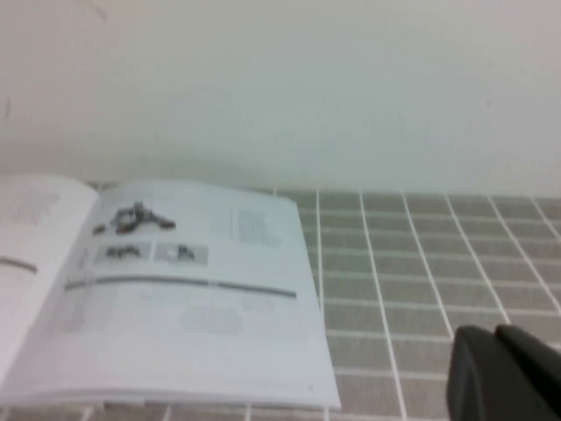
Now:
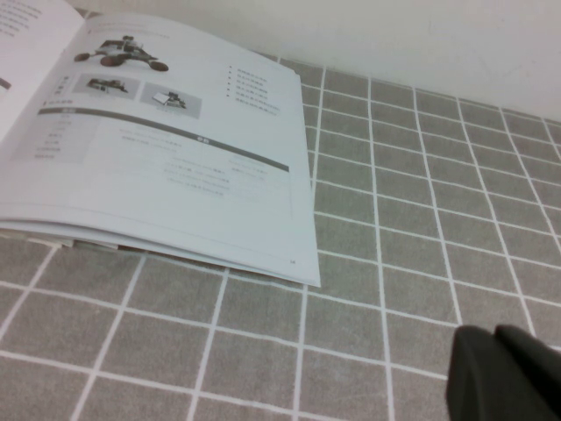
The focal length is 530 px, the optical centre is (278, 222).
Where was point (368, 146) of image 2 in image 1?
[368, 256]
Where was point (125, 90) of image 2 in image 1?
[139, 253]
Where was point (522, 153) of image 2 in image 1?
[519, 237]
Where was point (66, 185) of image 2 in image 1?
[93, 353]
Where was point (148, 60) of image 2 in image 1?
[157, 221]
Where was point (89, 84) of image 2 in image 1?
[107, 254]
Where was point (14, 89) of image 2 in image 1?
[40, 272]
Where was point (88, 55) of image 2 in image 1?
[104, 227]
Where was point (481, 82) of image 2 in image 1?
[465, 177]
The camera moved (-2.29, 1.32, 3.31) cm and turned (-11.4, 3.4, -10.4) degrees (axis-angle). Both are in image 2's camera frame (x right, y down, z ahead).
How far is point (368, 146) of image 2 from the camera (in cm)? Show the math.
In image 1: (368, 256)
Lens distortion: small
Corrected for the turn = (368, 256) rotated by (11.4, -3.4, 10.4) degrees = (338, 164)
Shift in x = 338 - 368 = -30 px
Pixels from centre = 338 - 278 = 60 px
Depth = (focal length · move right - pixels from centre · move ahead) / shift = (530 · (-2.29) - 60 · 3.31) / (-30) = (-1213.7 - 198.6) / (-30) = -1412.3 / (-30) = 47.1 cm
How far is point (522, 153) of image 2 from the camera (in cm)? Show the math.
In image 1: (519, 237)
Lens distortion: small
Corrected for the turn = (519, 237) rotated by (11.4, -3.4, 10.4) degrees = (486, 172)
Shift in x = 486 - 522 = -36 px
Pixels from centre = 486 - 278 = 208 px
Depth = (focal length · move right - pixels from centre · move ahead) / shift = (530 · (-2.29) - 208 · 3.31) / (-36) = (-1213.7 - 688.48) / (-36) = -1902.18 / (-36) = 52.8 cm
